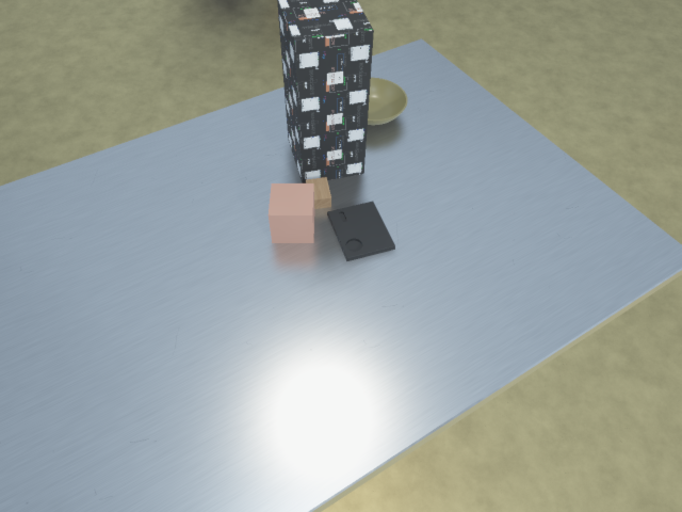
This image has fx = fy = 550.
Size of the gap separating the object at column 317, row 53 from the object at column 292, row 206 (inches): 2.2 inches
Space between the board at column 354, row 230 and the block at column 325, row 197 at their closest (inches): 0.5 inches
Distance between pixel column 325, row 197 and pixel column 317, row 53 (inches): 8.2 inches
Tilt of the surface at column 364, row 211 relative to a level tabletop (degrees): 0 deg
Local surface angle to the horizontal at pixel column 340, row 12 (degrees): 0 deg
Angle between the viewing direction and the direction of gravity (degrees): 37 deg
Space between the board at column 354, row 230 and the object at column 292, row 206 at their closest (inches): 0.7 inches
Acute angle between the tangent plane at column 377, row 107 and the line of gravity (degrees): 89 deg
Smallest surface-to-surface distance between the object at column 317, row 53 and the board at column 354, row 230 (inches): 2.6 inches
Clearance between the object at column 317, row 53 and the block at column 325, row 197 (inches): 0.4 inches
